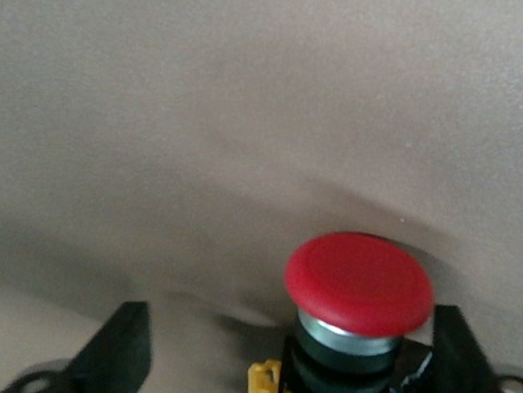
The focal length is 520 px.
the red button distance from viewpoint (centimetres) ... 13
the red button width (centimetres) ... 4
